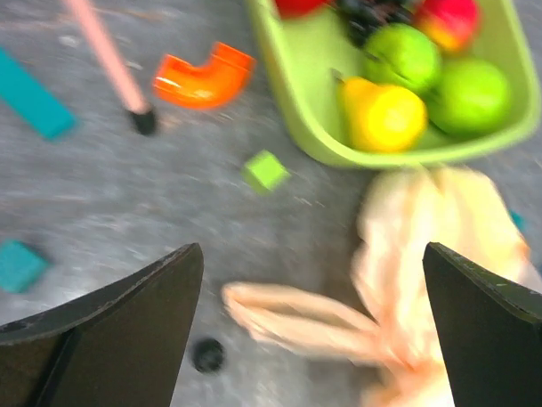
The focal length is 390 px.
If the plastic bag at (x=440, y=206) were slid sideways to the nearer side edge of the photo, which edge would it reach, left or right?
(A) right (B) left
A
The plastic bag at (x=440, y=206) gets reached by a sideways scan starting at the image centre if the scan goes which way, right or left?
(A) left (B) right
B
